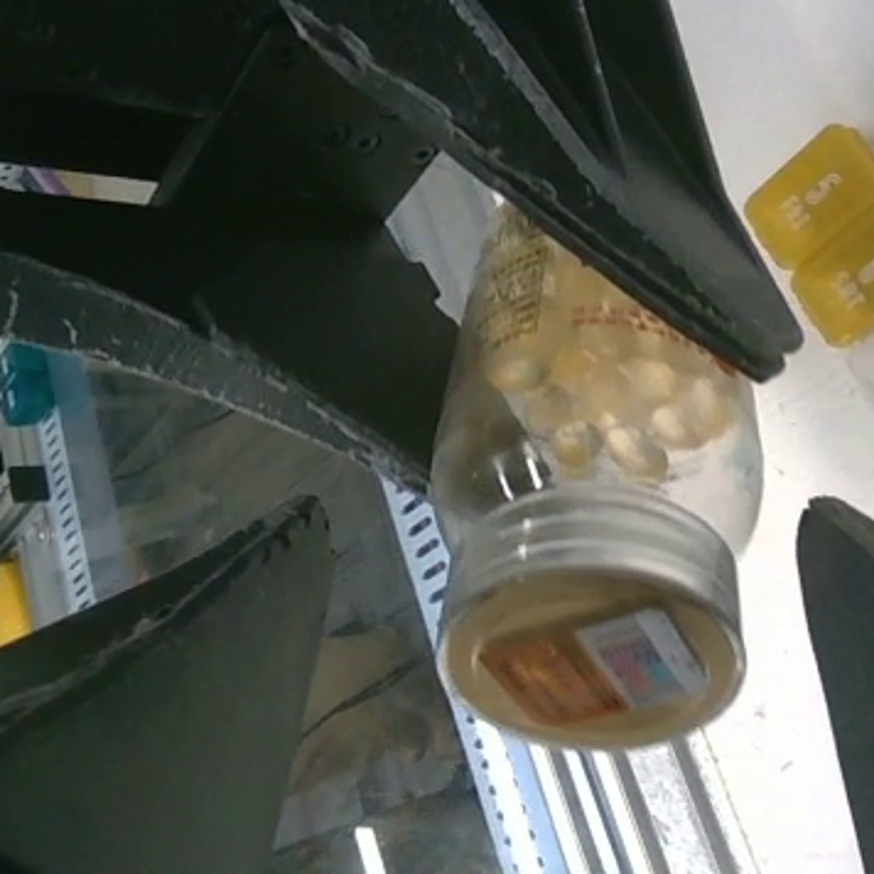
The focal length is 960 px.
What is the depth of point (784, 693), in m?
0.315
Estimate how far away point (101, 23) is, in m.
0.132
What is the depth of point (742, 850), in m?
0.327
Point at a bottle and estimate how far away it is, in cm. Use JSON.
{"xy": [597, 477], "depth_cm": 12.2}
